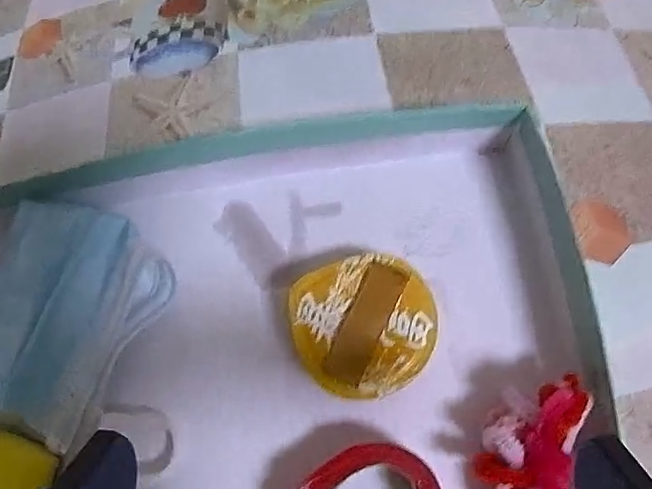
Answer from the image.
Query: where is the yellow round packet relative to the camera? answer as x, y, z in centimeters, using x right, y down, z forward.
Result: [0.4, 1.7, 17.4]
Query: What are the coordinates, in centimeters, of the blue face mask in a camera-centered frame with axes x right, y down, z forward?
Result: [-10.9, 1.1, 17.0]
